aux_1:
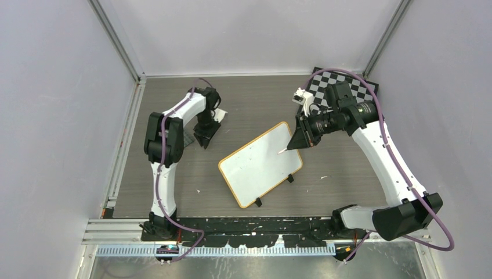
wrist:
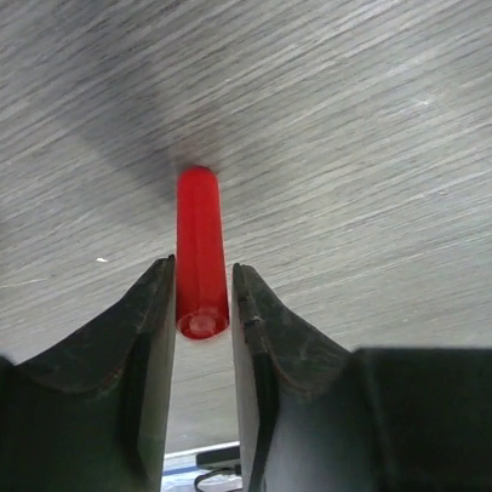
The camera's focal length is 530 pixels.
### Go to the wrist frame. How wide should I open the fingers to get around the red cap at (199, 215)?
Approx. 1.1 centimetres.

